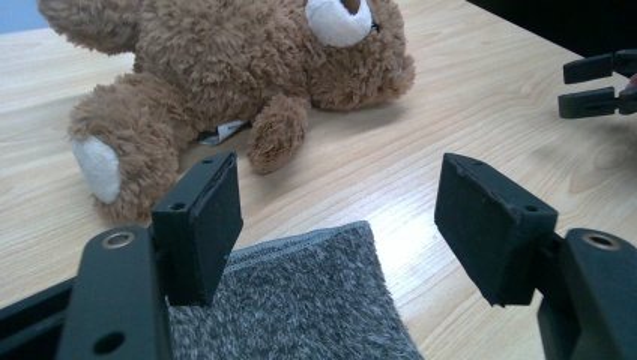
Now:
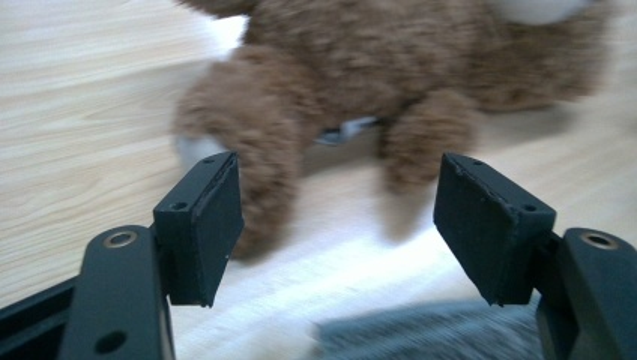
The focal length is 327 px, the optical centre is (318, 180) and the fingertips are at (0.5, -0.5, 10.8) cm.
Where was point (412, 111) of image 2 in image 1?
[260, 112]
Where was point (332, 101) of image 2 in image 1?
[196, 109]
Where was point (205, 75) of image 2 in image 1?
[91, 95]
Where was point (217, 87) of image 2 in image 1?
[99, 102]
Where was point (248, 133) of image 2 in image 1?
[125, 132]
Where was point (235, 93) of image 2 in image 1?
[114, 106]
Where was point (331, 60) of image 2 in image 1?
[192, 79]
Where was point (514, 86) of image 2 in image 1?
[343, 90]
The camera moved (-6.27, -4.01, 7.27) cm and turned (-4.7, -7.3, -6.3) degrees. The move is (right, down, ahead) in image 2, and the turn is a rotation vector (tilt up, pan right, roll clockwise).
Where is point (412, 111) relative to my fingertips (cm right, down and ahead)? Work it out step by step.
Same point in image 1: (260, 112)
Lens distortion: small
With the camera's turn undone = (260, 112) rotated by (4.7, 7.3, 6.3) degrees = (311, 81)
Parallax in x = 311 − 412 = -101 px
Pixels from centre = 311 − 318 = -7 px
Depth = (focal length × move right − pixels from centre × move ahead) ÷ parallax = (327 × (-6.27) − (-7) × 7.27) ÷ (-101) = (-2050.29 − (-50.89)) ÷ (-101) = -1999.4 ÷ (-101) = 19.8 cm
Right of the camera = (x − centre x) × depth ÷ focal length = (412 − 318) × 19.8 ÷ 327 = 5.7 cm
Down from the camera = (y − centre y) × depth ÷ focal length = (111 − 180) × 19.8 ÷ 327 = -4.2 cm
Offset = (right, down, depth) − fingertips = (5.7, -4.2, 19.8) − (0.5, -0.5, 10.8) = (5.2, -3.7, 9.0) cm
Would the fingertips close on that exact spot? no
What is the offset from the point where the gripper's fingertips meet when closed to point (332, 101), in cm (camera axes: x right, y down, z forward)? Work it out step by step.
Same point in image 1: (196, 109)
Lens distortion: small
With the camera's turn undone = (196, 109) rotated by (4.7, 7.3, 6.3) degrees = (249, 73)
Parallax in x = 249 − 332 = -83 px
Pixels from centre = 249 − 318 = -69 px
Depth = (focal length × move right − pixels from centre × move ahead) ÷ parallax = (327 × (-6.27) − (-69) × 7.27) ÷ (-83) = (-2050.29 − (-501.63)) ÷ (-83) = -1548.66 ÷ (-83) = 18.7 cm
Right of the camera = (x − centre x) × depth ÷ focal length = (332 − 318) × 18.7 ÷ 327 = 0.8 cm
Down from the camera = (y − centre y) × depth ÷ focal length = (101 − 180) × 18.7 ÷ 327 = -4.5 cm
Offset = (right, down, depth) − fingertips = (0.8, -4.5, 18.7) − (0.5, -0.5, 10.8) = (0.3, -4.0, 7.9) cm
Would the fingertips close on that exact spot? no
